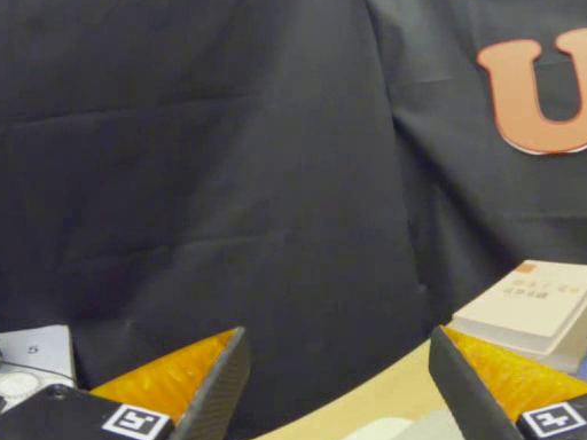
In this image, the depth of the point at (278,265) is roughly 91 centimetres.
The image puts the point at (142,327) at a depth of 85 centimetres.
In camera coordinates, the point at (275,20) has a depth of 83 centimetres.
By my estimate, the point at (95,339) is 81 centimetres from the camera.
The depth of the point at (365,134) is 95 centimetres.
